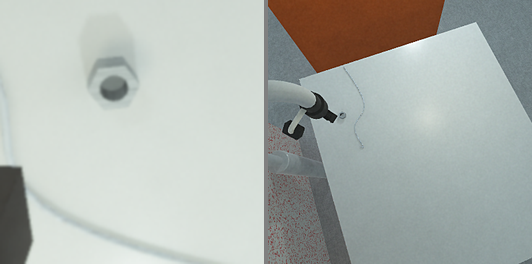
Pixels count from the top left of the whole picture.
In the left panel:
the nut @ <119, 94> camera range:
30.1 centimeters
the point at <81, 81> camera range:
30.2 centimeters
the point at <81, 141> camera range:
32.3 centimeters
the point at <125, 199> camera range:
35.2 centimeters
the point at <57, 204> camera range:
34.7 centimeters
